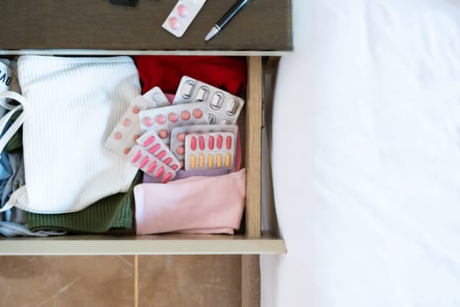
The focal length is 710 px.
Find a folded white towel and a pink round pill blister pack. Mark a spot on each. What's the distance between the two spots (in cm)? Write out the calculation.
Folded white towel: at (72, 130), depth ≈ 108.7 cm
Pink round pill blister pack: at (173, 118), depth ≈ 112.0 cm
Offset across the image ≈ 15.3 cm
Depth offset = 112.0 − 108.7 = 3.3 cm
Straight-line distance = √(offset across the image² + depth offset²) = √(15.3² + 3.3²) = 15.7 cm
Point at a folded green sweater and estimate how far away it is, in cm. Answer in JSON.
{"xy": [91, 215], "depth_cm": 109.9}
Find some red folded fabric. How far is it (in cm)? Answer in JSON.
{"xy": [192, 68], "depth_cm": 114.9}
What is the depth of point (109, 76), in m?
1.119
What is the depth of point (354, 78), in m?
0.925
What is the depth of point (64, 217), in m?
1.095
